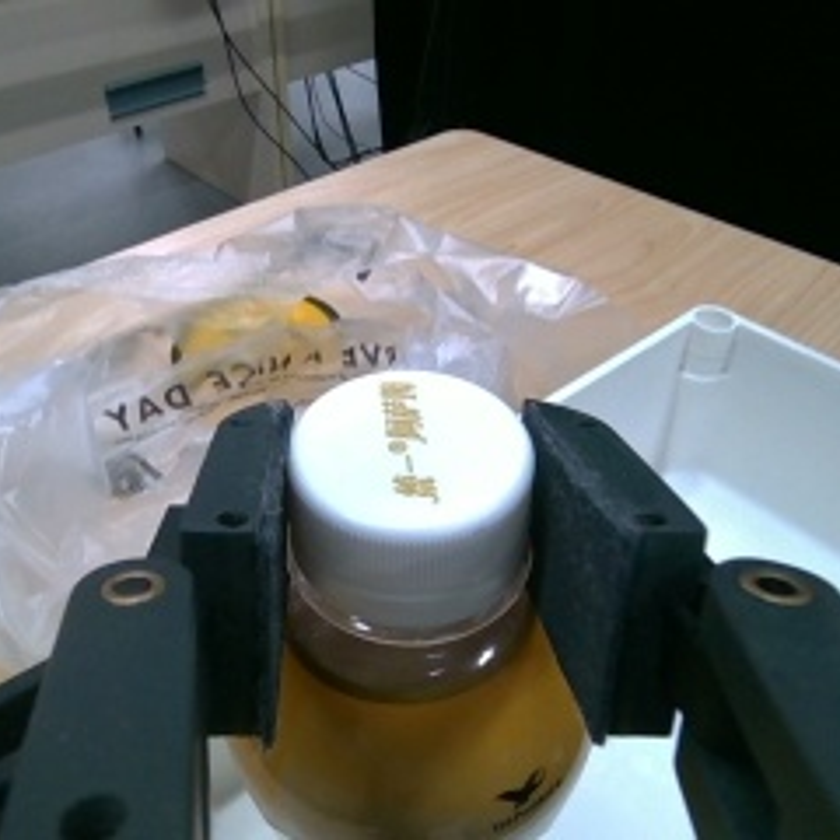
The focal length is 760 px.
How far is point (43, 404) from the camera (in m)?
0.302
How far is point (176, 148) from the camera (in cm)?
207.3
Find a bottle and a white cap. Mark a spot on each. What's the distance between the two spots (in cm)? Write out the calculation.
Bottle: at (432, 743), depth ≈ 8.1 cm
White cap: at (411, 446), depth ≈ 8.6 cm
Gap in the image plane ≈ 3.2 cm
Depth gap = 8.6 − 8.1 = 0.5 cm
Distance = √(gap in the image plane² + depth gap²) = √(3.2² + 0.5²) = 3.2 cm
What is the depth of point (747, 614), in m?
0.063
